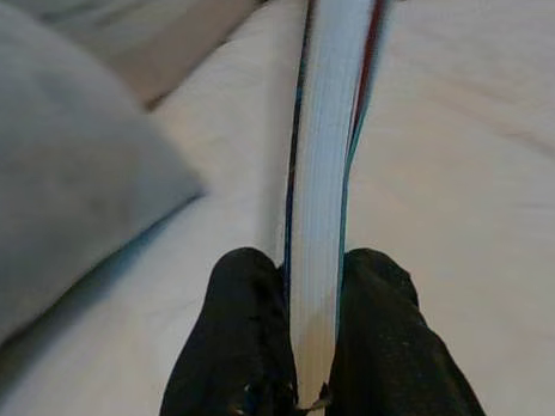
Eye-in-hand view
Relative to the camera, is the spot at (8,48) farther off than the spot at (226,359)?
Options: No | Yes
Yes
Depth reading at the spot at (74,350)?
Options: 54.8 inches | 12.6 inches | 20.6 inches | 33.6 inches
12.6 inches
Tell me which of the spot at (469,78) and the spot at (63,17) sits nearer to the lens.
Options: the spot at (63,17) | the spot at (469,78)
the spot at (63,17)
